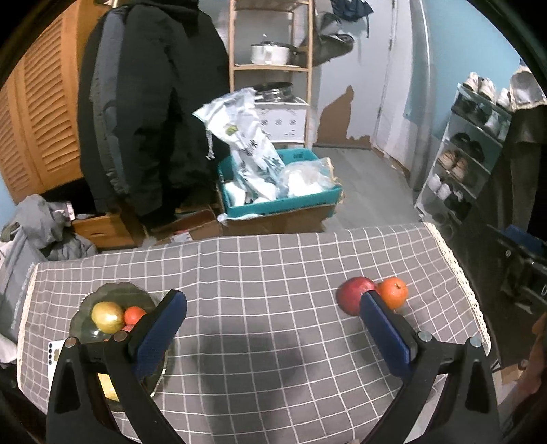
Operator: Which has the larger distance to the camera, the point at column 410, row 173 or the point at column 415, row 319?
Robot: the point at column 410, row 173
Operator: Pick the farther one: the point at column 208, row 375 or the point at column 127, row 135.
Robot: the point at column 127, row 135
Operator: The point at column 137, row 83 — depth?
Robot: 0.355 m
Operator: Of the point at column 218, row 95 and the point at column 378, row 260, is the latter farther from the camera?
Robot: no
